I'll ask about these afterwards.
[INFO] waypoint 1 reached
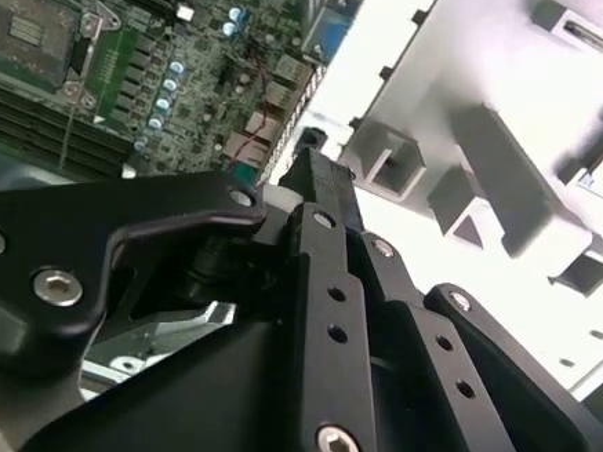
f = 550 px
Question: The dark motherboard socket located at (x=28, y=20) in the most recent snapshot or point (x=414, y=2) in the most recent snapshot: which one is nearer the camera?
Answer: point (x=414, y=2) in the most recent snapshot

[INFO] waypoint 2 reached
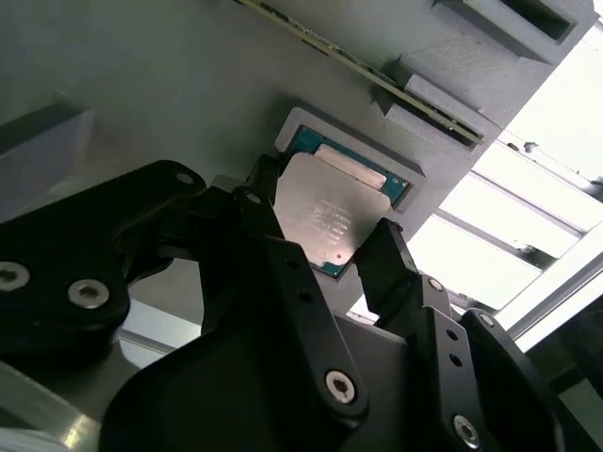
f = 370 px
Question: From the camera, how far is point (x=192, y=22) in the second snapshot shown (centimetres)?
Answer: 12.6 centimetres

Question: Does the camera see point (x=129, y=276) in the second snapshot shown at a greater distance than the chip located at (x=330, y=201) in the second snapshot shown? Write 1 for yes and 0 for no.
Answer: 0

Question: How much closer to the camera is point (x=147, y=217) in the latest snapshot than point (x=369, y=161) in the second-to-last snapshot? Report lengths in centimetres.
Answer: 27.2 centimetres

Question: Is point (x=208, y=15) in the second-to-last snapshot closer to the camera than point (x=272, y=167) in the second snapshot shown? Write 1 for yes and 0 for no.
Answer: 0

